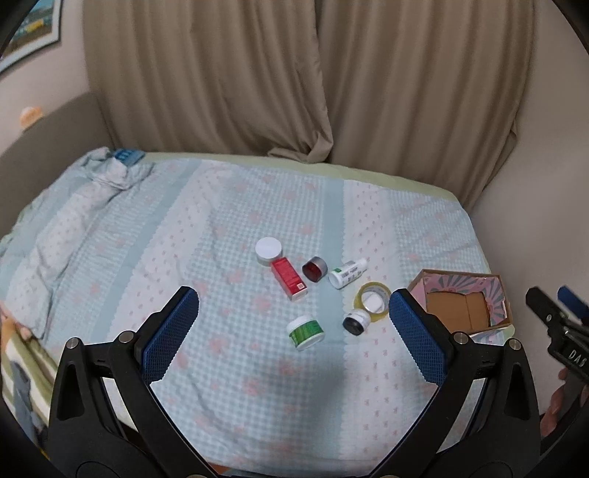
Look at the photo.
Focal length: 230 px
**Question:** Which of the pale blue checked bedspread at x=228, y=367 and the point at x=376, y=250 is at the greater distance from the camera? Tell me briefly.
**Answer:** My answer is the point at x=376, y=250.

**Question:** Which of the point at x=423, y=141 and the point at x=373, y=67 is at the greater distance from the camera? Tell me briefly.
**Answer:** My answer is the point at x=423, y=141.

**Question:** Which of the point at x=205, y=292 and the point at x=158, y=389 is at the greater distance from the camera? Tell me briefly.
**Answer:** My answer is the point at x=205, y=292.

